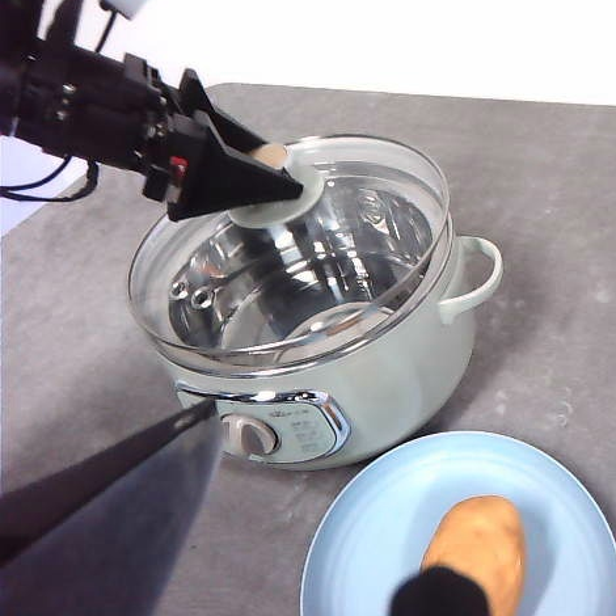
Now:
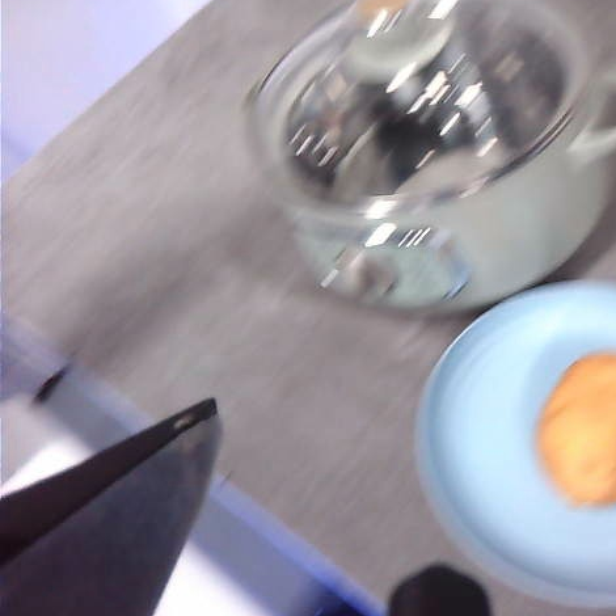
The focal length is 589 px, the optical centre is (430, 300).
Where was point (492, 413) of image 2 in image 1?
[379, 567]
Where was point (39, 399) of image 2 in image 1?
out of view
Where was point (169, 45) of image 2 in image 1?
[51, 207]
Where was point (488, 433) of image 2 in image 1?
[376, 589]
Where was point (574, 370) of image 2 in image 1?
[451, 516]
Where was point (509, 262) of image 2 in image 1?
[387, 414]
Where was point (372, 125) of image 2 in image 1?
[258, 285]
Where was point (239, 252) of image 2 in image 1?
[115, 416]
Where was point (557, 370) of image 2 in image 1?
[440, 515]
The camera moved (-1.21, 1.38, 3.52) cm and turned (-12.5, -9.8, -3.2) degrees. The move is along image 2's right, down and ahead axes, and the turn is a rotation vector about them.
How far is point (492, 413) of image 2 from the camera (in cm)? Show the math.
Same point in image 1: (379, 567)
Lens distortion: small
Corrected for the turn = (379, 567) rotated by (12.5, 9.8, 3.2) degrees = (470, 423)
Shift in x = 470 - 492 = -22 px
Pixels from centre = 470 - 430 = 40 px
Depth = (focal length * move right - pixels from centre * move ahead) / shift = (589 * (-1.21) - 40 * 3.52) / (-22) = (-712.69 - 140.8) / (-22) = -853.49 / (-22) = 38.8 cm
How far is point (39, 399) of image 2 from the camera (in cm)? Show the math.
Same point in image 1: out of view, so can't triangulate
Depth by eye ~ 53.1 cm
